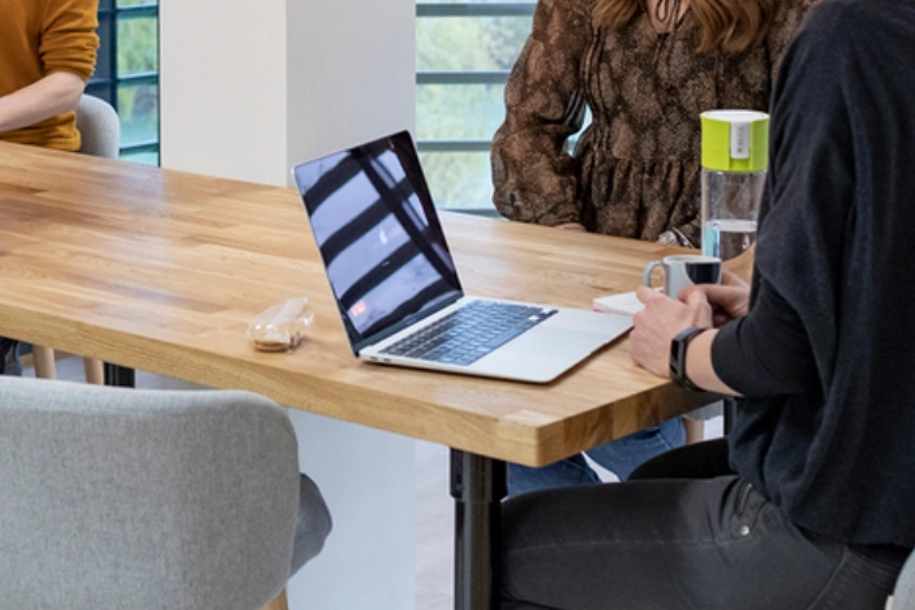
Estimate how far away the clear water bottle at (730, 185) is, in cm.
218.9
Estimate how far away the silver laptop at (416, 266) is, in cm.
204.3
